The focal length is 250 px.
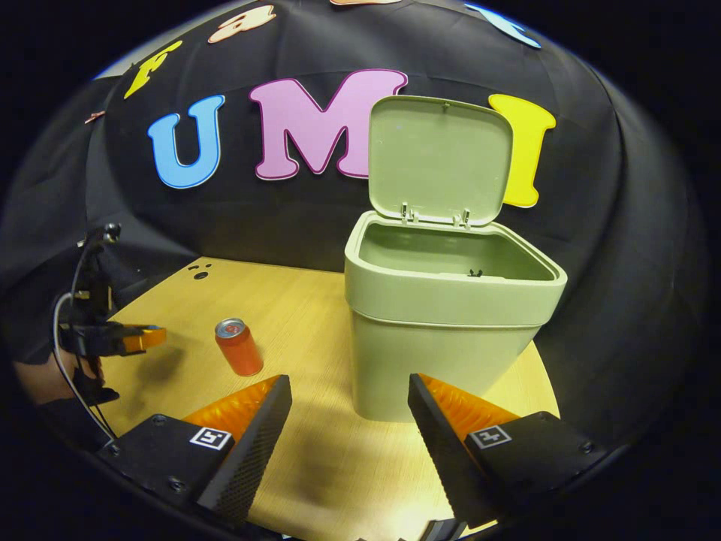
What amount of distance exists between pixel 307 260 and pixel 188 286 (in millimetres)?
417

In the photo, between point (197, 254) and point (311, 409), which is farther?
point (197, 254)

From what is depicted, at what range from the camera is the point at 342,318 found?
54.8cm

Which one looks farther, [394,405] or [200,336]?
[200,336]

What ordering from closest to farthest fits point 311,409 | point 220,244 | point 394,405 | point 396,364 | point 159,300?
1. point 396,364
2. point 394,405
3. point 311,409
4. point 159,300
5. point 220,244

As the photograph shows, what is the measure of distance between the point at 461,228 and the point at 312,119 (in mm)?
399

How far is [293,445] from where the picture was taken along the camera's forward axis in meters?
0.251

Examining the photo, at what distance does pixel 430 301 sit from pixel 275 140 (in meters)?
0.524

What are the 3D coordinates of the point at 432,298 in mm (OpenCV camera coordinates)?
(52, 23, 167)

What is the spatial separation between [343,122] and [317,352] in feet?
1.758

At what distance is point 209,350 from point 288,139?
1.814ft

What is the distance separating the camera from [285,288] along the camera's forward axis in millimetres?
655

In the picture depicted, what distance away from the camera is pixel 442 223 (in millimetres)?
322

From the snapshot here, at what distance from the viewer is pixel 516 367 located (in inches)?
14.51

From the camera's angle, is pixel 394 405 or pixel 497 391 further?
pixel 497 391

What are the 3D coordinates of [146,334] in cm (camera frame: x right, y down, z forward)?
(-32.8, 10.8, 24.6)

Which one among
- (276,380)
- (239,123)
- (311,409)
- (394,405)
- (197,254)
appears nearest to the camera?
(276,380)

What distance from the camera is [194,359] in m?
0.379

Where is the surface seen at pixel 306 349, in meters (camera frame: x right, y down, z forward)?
(-0.107, 0.178, 0.451)

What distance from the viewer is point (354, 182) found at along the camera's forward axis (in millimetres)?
501

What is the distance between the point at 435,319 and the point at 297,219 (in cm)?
51.6

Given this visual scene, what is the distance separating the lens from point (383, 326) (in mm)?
188

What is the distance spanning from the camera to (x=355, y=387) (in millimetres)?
263
